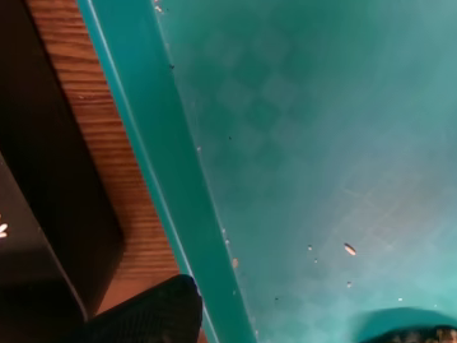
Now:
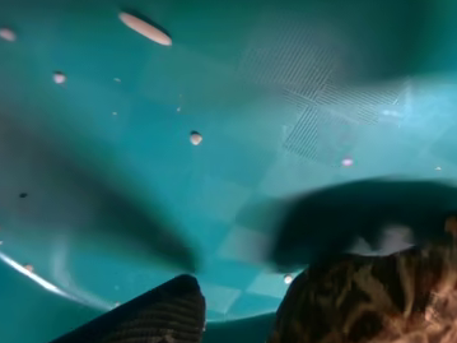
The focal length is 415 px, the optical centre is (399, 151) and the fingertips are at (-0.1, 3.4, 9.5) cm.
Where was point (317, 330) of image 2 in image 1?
out of view
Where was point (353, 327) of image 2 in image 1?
out of view
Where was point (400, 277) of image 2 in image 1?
out of view
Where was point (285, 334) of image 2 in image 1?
out of view
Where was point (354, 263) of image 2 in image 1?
out of view
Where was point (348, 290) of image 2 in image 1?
out of view
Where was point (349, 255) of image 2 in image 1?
[393, 342]
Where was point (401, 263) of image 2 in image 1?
out of view
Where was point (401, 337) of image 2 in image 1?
out of view
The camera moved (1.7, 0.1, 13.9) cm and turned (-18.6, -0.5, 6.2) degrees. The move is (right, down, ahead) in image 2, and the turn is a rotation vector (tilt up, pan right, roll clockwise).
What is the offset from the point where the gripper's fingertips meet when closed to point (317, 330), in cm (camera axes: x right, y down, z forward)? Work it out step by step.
Match in image 1: out of view, so can't triangulate
Depth by eye: about 8.2 cm
Right of the camera = (x - centre x) * depth / focal length = (317 - 399) * 8.2 / 415 = -1.6 cm
Down from the camera = (y - centre y) * depth / focal length = (330 - 151) * 8.2 / 415 = 3.5 cm
Offset = (right, down, depth) - fingertips = (-1.6, 3.5, 8.2) - (-0.1, 3.4, 9.5) = (-1.5, 0.1, -1.3) cm
Between the fingers? yes
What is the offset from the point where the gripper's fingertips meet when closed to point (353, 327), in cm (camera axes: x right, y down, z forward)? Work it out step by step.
Match in image 1: out of view, so can't triangulate
Depth by eye: about 8.0 cm
Right of the camera = (x - centre x) * depth / focal length = (353 - 399) * 8.0 / 415 = -0.9 cm
Down from the camera = (y - centre y) * depth / focal length = (327 - 151) * 8.0 / 415 = 3.4 cm
Offset = (right, down, depth) - fingertips = (-0.9, 3.4, 8.0) - (-0.1, 3.4, 9.5) = (-0.8, 0.0, -1.5) cm
Between the fingers? yes
